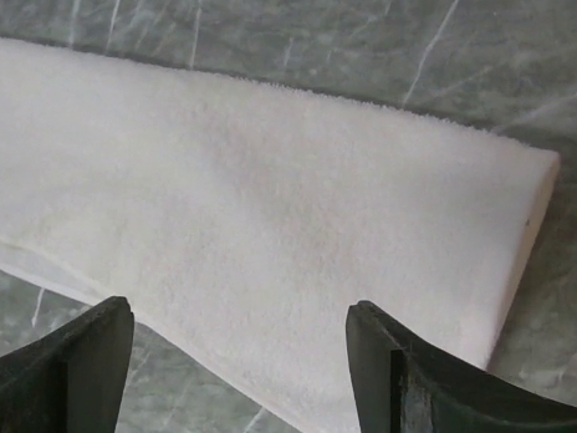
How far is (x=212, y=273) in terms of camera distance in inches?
11.92

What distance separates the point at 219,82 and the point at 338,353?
0.171 m

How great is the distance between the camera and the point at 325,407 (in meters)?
0.265

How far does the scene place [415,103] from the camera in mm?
274

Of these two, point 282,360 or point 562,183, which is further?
point 282,360

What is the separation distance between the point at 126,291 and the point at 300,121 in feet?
0.479

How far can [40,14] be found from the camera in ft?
1.307

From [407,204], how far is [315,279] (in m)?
0.059

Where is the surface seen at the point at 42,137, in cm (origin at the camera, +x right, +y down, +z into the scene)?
(-17.4, -5.6, 37.5)

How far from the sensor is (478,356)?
0.241 m

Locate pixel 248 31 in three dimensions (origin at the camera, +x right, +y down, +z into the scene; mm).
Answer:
(-24, -108, 321)

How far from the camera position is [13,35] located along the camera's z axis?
1.337 feet

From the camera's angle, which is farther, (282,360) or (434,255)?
(282,360)

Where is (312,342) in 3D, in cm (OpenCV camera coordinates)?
(1.2, 6.4, 27.3)

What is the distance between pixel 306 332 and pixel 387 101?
12.5 centimetres

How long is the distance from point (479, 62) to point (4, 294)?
333 mm

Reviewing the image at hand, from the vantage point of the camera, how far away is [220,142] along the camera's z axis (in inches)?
12.42

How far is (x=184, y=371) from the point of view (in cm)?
29.9

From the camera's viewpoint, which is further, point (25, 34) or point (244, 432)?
point (25, 34)

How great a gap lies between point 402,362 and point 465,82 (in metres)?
0.204

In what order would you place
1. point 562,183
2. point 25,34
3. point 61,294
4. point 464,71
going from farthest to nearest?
1. point 25,34
2. point 61,294
3. point 464,71
4. point 562,183

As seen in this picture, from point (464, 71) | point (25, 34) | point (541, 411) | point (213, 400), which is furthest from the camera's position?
point (25, 34)

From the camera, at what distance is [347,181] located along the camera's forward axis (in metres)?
0.281
